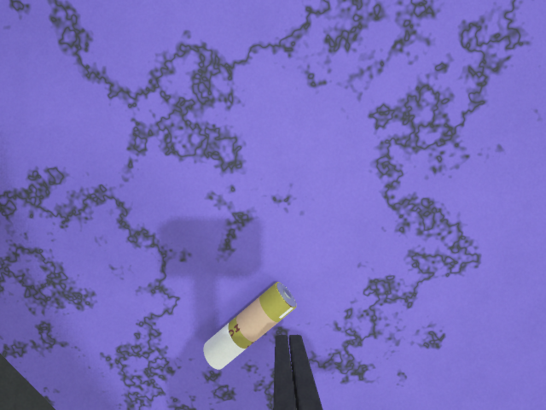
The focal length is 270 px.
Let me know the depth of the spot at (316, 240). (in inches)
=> ~7 inches.
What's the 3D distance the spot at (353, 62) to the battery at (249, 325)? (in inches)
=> ~7 inches.
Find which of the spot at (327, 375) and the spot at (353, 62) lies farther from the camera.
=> The spot at (327, 375).
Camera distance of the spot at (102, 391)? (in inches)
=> ~8 inches.
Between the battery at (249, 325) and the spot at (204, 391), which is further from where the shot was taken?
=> The spot at (204, 391).
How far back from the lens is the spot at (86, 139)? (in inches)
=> ~7 inches.
